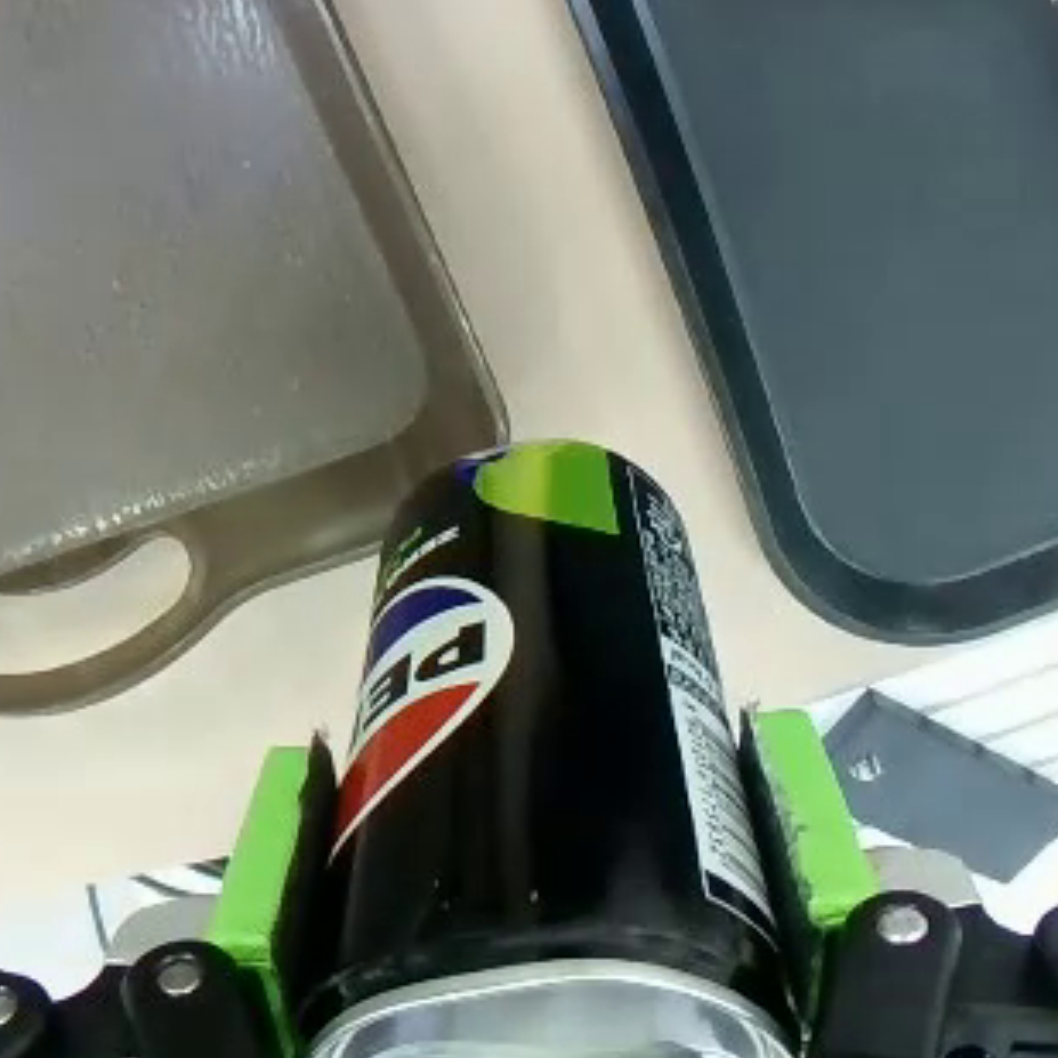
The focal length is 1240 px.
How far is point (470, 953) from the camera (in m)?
0.100
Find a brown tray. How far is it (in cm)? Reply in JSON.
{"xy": [11, 258], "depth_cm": 31.1}
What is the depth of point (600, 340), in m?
0.316
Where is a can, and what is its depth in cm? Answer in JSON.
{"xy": [546, 1018], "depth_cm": 9.9}
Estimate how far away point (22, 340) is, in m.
0.322
